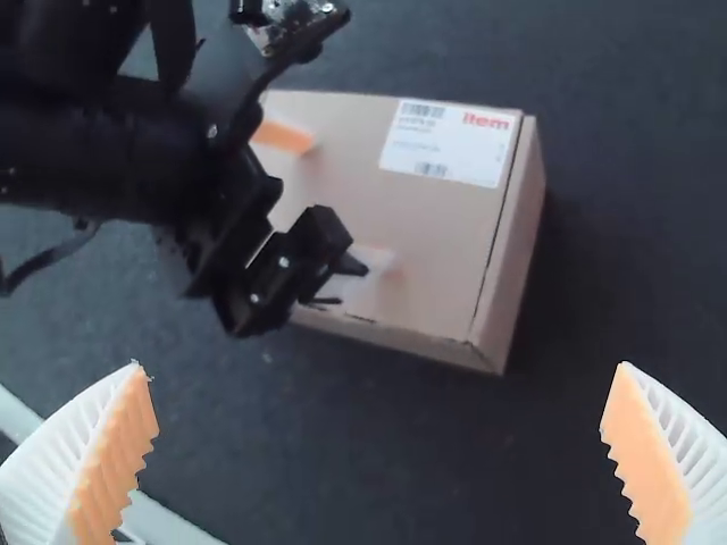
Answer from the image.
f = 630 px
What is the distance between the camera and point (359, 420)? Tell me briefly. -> It's about 15.2 inches away.
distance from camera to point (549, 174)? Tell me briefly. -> About 15.6 inches.
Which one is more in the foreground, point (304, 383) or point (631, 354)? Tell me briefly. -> Point (631, 354), by the look of it.
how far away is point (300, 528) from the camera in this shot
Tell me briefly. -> The depth is 14.8 inches.
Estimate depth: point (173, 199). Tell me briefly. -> It's 9.6 inches away.
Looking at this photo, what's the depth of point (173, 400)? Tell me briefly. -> Estimated at 17.1 inches.
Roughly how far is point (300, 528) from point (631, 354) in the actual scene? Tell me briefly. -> That's roughly 9.2 inches.
